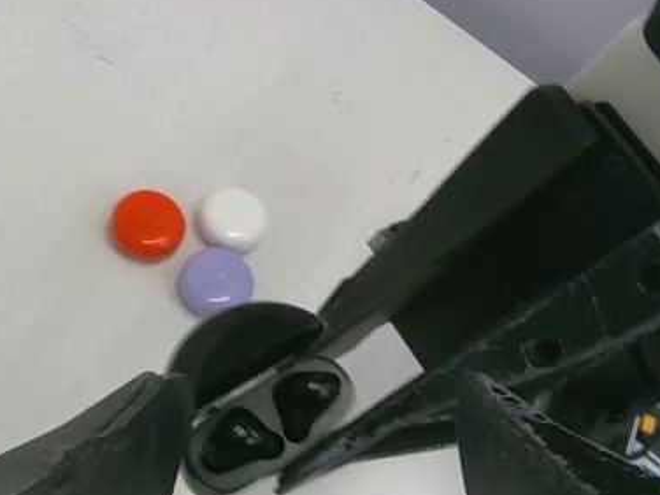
### What distance is point x=434, y=225 from the camera at? Report lengths in centimeters.
19.3 cm

### Is point x=427, y=488 more than 100 cm from where the picture was taken? Yes or no?
No

### Assess if point x=151, y=190 is at a larger distance from the camera than point x=136, y=32. Yes or no?
No

